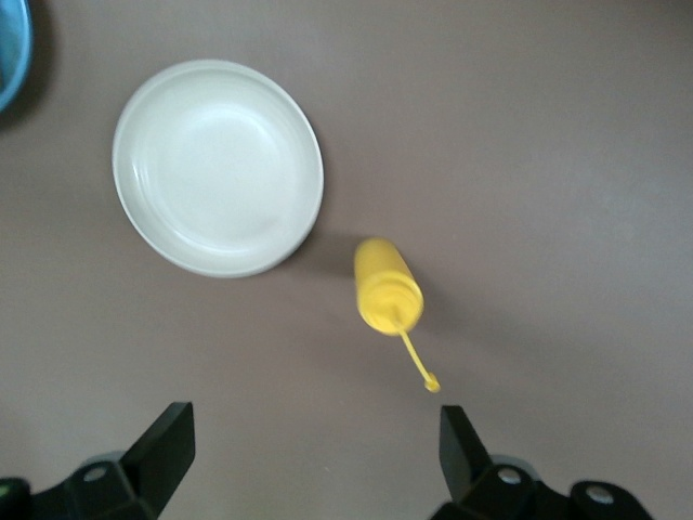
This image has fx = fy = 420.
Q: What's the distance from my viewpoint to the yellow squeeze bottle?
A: It's roughly 307mm from the lens.
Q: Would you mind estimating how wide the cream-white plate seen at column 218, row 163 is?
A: Around 205mm, I'd say.
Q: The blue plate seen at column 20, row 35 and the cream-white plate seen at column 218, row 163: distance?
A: About 201mm.
